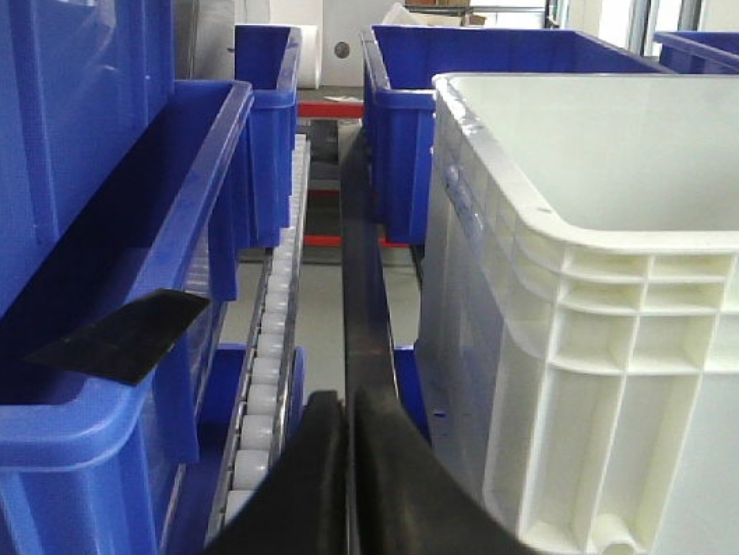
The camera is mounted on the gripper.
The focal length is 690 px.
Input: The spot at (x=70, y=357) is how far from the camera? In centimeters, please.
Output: 24.8 centimeters
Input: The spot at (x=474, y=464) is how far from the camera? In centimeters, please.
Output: 39.6 centimeters
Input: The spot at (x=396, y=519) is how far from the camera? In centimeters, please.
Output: 8.0 centimeters
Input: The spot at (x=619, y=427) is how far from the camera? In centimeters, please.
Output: 26.3 centimeters
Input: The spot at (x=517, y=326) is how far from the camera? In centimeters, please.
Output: 26.8 centimeters
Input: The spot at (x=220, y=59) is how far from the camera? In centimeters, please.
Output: 87.6 centimeters
